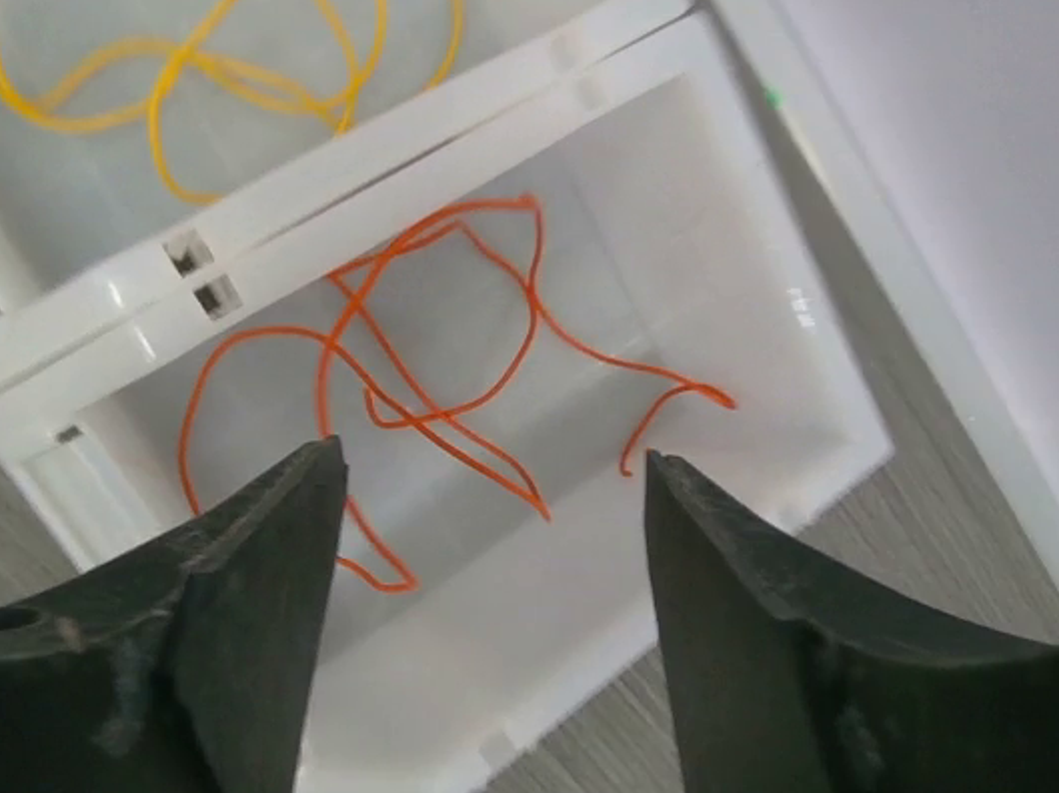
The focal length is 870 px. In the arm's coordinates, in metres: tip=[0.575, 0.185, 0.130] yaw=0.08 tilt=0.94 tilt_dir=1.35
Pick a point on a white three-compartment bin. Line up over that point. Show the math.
White three-compartment bin: at (27, 197)
Where the gripper would land: (353, 426)
Error right in the image ≈ -0.085 m
Error up in the image ≈ 0.059 m
Image right, in the arm's axes = (cos(yaw), sin(yaw)) = (cos(0.08), sin(0.08)) = (0.997, 0.080)
Image up, in the arm's axes = (-sin(yaw), cos(yaw)) = (-0.080, 0.997)
Move = error right * image right + error up * image up = -0.085 * (0.997, 0.080) + 0.059 * (-0.080, 0.997) = (-0.089, 0.052) m
New position = tip + move = (0.575, 0.185) + (-0.089, 0.052) = (0.486, 0.237) m
Distance to move = sqrt((-0.089)^2 + 0.052^2) = 0.103 m
Already lined up (within 0.02 m)? 0.103 >= 0.02, so no
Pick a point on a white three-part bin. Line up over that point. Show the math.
White three-part bin: at (69, 285)
Where the gripper would land: (353, 426)
Error right in the image ≈ -0.070 m
Error up in the image ≈ 0.032 m
Image right, in the arm's axes = (cos(yaw), sin(yaw)) = (cos(0.08), sin(0.08)) = (0.997, 0.080)
Image up, in the arm's axes = (-sin(yaw), cos(yaw)) = (-0.080, 0.997)
Move = error right * image right + error up * image up = -0.070 * (0.997, 0.080) + 0.032 * (-0.080, 0.997) = (-0.072, 0.026) m
New position = tip + move = (0.575, 0.185) + (-0.072, 0.026) = (0.503, 0.211) m
Distance to move = sqrt((-0.072)^2 + 0.026^2) = 0.077 m
Already lined up (within 0.02 m)? 0.077 >= 0.02, so no
